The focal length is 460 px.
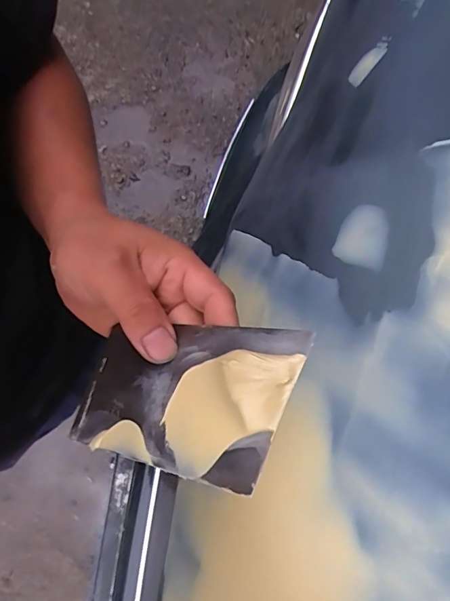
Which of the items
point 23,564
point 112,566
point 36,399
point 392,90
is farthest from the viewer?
point 23,564

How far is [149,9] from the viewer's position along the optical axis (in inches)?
56.81

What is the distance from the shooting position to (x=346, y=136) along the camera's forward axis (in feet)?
1.069

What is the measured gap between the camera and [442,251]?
0.882ft

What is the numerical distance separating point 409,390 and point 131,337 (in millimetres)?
156

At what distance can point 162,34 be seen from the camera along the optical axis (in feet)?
4.636

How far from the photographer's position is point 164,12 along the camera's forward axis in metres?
1.415

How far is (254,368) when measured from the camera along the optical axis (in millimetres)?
200

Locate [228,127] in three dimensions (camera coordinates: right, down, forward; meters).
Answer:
(0.009, -0.515, 1.373)

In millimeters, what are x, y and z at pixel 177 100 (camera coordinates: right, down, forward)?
(-145, -606, 1397)

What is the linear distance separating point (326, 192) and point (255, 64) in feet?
4.063

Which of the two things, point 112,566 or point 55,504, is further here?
point 55,504

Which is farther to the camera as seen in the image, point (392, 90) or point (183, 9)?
point (183, 9)

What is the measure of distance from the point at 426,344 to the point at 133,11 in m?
1.568

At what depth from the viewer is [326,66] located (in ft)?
1.240

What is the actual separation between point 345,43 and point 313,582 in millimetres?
397

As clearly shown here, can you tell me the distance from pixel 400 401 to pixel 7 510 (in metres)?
1.273

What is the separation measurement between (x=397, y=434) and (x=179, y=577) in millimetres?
182

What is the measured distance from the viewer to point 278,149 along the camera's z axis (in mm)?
380

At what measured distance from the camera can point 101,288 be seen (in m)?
0.238

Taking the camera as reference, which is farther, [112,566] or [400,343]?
[112,566]

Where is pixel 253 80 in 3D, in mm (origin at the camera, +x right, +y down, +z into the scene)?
(85, -650, 1363)

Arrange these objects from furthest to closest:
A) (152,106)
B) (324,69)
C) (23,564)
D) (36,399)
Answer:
(152,106) → (23,564) → (36,399) → (324,69)
